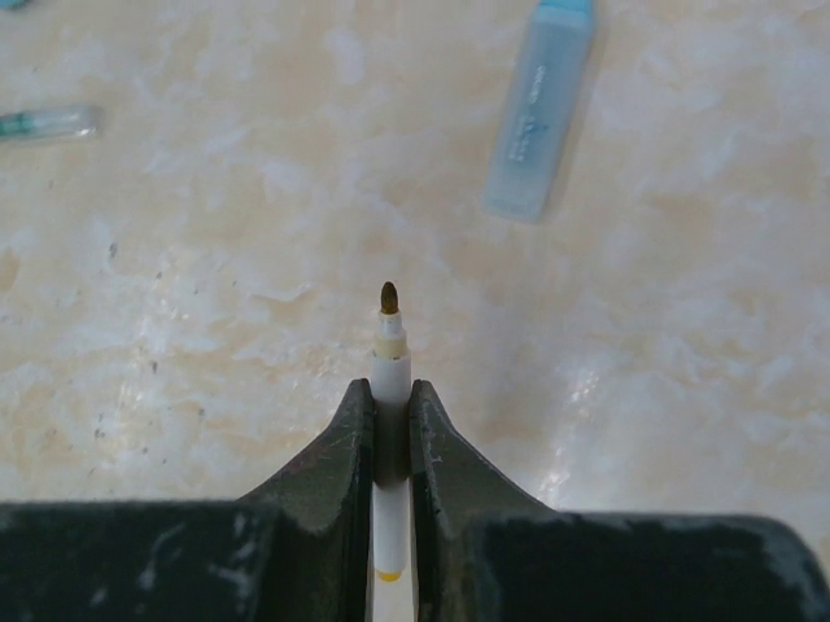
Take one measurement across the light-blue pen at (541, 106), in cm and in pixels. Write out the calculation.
True size ≈ 2.5 cm
Edge pixels: (508, 97), (571, 115)
Size in pixels = sqrt((571 - 508)^2 + (115 - 97)^2) = 66 px
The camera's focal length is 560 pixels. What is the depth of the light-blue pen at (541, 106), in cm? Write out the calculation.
Distance from the camera = focal length * true size / size in pixels = 560 * 2.5 / 66 = 21.2 cm
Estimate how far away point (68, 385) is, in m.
0.25
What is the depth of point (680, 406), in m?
0.21
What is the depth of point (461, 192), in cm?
22.6
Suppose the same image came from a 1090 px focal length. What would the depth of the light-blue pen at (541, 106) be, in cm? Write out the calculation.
Distance from the camera = focal length * true size / size in pixels = 1090 * 2.5 / 66 = 41.3 cm
